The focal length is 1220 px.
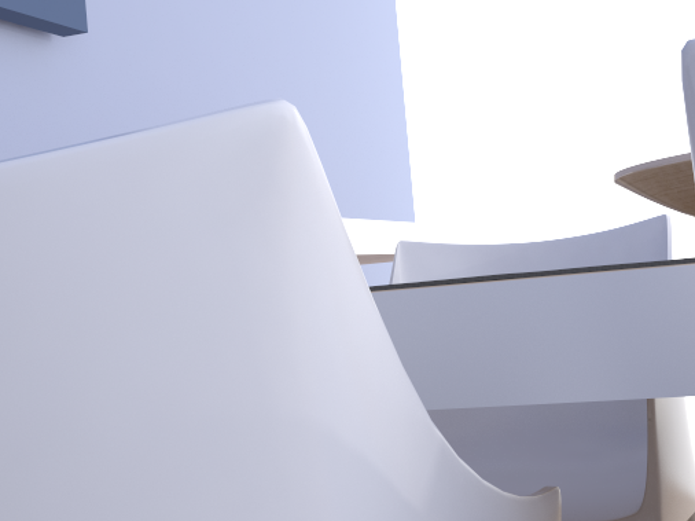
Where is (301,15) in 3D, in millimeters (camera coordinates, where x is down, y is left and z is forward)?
(-634, 119, 3156)

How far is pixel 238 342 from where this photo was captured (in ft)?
1.46

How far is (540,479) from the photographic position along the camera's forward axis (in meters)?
1.80

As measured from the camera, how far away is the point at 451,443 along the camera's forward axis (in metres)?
1.90

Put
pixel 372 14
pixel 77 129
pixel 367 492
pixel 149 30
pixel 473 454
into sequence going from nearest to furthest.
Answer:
1. pixel 367 492
2. pixel 473 454
3. pixel 77 129
4. pixel 149 30
5. pixel 372 14

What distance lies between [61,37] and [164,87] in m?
0.35

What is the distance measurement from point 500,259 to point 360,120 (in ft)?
5.23

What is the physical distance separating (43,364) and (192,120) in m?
0.10

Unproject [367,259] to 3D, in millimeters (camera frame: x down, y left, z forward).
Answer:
(-3, -41, 2471)

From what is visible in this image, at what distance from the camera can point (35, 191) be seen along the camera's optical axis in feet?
1.42

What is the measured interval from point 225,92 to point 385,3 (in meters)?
1.24

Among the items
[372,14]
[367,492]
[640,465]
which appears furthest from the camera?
[372,14]

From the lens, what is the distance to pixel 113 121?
2.26 metres

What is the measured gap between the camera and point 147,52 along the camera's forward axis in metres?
2.40

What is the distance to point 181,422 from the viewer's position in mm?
445

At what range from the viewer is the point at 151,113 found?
2.39 meters

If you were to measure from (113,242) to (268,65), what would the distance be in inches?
100

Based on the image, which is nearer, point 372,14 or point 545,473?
point 545,473

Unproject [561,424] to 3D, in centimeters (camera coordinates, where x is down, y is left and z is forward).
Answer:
(25, -33, 187)

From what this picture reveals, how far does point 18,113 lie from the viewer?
199 cm

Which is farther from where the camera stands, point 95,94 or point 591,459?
point 95,94

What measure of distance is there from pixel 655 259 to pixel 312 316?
57.3 inches

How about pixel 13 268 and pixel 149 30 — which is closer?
pixel 13 268
